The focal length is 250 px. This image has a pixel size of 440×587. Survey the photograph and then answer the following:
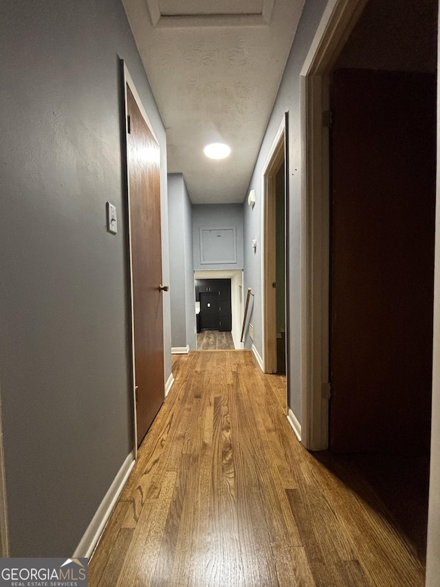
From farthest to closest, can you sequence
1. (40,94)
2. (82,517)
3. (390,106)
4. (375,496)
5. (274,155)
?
(274,155)
(390,106)
(375,496)
(82,517)
(40,94)

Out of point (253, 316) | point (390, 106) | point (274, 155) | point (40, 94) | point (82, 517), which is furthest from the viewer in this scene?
point (253, 316)

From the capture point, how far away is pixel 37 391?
635 mm

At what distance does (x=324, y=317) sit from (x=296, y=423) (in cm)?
67

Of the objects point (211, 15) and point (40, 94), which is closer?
point (40, 94)

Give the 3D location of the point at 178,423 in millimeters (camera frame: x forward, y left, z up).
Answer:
(1623, 268, -836)

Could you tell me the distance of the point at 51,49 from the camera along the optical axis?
0.72 metres

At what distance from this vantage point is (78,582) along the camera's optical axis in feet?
2.34

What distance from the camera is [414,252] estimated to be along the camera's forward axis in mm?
1247

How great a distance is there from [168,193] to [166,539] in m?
3.34

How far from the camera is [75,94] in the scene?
834mm

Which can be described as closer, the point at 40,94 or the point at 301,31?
the point at 40,94

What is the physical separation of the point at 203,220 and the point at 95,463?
4.22m

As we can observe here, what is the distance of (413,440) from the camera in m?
1.28

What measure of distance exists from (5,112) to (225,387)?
6.90 ft

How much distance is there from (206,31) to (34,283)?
5.63 feet

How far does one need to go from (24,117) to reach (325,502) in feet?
5.22

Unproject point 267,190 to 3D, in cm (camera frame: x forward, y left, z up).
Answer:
(254, -48, 104)

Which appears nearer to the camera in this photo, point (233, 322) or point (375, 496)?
point (375, 496)

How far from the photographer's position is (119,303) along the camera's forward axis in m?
1.17

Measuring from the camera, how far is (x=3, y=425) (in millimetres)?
534

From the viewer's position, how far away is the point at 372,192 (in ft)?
4.07

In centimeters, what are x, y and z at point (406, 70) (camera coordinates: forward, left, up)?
(122, -91, 108)
